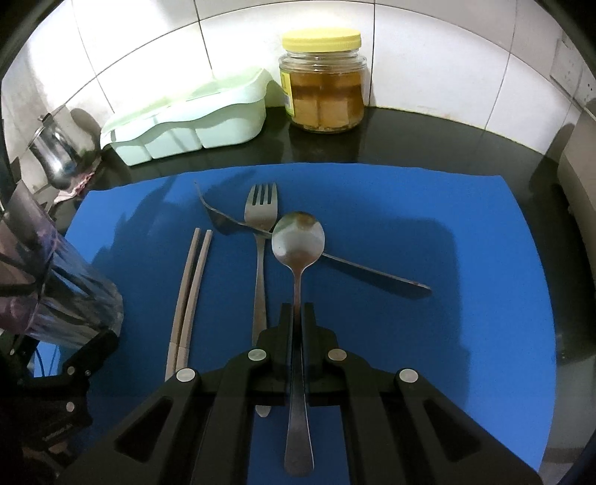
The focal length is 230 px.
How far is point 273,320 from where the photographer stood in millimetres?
133

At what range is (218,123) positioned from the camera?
193 millimetres

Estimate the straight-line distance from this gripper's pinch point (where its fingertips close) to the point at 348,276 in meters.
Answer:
0.04

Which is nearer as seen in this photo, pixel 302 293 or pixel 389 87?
pixel 302 293

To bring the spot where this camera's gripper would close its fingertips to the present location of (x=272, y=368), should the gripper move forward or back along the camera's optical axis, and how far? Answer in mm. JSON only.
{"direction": "back", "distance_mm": 55}

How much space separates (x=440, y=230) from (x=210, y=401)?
180 millimetres

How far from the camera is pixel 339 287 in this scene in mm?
141

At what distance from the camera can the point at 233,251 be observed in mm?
159

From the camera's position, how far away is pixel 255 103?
187mm

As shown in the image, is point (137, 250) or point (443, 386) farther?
point (137, 250)

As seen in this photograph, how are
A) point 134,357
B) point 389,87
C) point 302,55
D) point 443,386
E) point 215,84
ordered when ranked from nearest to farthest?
1. point 443,386
2. point 134,357
3. point 302,55
4. point 215,84
5. point 389,87

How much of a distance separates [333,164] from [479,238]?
0.471 feet

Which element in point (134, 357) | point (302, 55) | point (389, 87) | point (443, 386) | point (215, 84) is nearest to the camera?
point (443, 386)

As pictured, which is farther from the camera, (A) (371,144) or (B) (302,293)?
(A) (371,144)

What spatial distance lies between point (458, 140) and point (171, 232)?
33.5 cm

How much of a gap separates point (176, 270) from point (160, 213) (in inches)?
2.76

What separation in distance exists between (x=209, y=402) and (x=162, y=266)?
0.429ft

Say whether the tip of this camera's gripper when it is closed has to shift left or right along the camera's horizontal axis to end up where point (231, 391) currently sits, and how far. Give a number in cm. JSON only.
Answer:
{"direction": "left", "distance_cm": 2.2}

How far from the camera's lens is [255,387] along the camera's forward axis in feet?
0.21

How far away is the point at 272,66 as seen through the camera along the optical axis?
0.686 feet

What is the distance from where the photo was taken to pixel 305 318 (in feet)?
0.34

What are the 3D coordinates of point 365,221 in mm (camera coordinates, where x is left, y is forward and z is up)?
(-49, 162, 21)

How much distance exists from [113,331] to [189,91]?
246 millimetres

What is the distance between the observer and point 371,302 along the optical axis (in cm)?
13.4

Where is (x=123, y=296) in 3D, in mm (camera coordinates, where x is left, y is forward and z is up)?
(147, 148, -39)

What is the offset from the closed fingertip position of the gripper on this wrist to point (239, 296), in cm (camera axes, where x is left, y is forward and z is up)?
(4.0, 1.3, 0.7)

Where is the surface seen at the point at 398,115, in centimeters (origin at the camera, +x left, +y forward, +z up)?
(-12.7, 23.8, 17.3)
